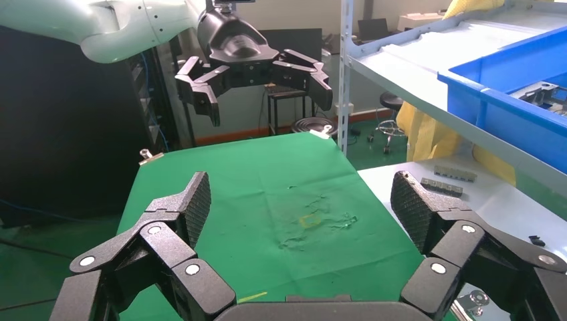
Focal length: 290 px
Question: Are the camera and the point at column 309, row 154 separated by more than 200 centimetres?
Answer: no

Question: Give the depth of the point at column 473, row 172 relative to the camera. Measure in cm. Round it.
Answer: ~91 centimetres

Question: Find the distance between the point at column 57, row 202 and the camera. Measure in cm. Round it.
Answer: ~182 centimetres

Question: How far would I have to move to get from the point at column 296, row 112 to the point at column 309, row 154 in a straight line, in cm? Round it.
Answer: ~180 centimetres

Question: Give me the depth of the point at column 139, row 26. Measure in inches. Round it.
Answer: ~20 inches

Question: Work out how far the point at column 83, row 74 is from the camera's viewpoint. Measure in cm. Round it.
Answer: ~151 centimetres

